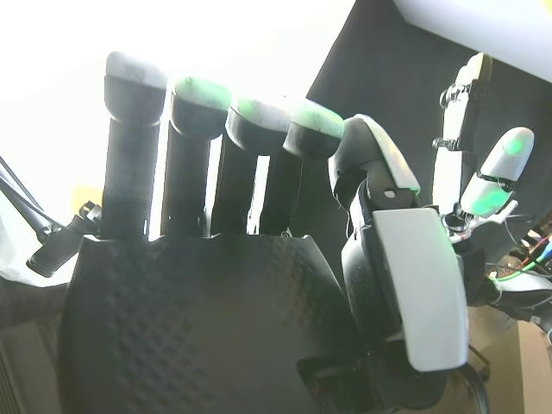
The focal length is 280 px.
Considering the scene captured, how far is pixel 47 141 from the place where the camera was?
357 millimetres

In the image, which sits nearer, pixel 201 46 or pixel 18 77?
pixel 18 77

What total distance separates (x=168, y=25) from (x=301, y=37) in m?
0.269

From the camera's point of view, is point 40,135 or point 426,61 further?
point 426,61

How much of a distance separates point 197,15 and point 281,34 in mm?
172

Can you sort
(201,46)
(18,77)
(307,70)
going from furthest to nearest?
(307,70)
(201,46)
(18,77)

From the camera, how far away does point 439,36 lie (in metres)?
0.689

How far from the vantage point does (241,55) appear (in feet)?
1.555

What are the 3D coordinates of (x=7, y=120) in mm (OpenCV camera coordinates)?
(-332, -126, 316)

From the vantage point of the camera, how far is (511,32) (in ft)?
1.703

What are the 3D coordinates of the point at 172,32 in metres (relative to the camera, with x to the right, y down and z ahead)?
(-0.151, -0.273, 0.382)

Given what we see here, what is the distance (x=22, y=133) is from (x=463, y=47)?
0.953 m

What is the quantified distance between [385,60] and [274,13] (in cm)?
39.1

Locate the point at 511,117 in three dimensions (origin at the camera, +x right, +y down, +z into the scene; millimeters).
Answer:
(664, -297, 742)

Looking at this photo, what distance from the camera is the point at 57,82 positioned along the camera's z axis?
329mm

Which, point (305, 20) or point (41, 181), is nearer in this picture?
point (41, 181)

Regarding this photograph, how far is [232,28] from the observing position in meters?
0.434

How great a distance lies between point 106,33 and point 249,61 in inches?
9.28

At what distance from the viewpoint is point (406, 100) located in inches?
28.89

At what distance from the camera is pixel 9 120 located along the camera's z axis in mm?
318

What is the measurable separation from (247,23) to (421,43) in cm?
51.9

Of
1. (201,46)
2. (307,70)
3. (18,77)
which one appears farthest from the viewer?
(307,70)

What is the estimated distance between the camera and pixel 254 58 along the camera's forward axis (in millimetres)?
494
